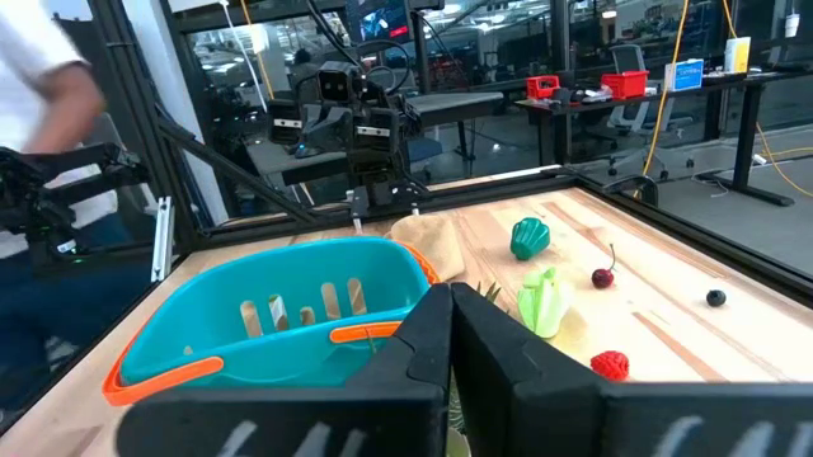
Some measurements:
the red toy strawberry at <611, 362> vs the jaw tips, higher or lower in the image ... lower
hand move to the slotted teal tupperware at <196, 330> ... left: 20 centimeters, then down: 16 centimeters, then forward: 21 centimeters
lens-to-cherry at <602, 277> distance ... 44 centimeters
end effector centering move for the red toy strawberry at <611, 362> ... right: 14 centimeters, then down: 15 centimeters
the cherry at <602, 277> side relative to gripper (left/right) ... right
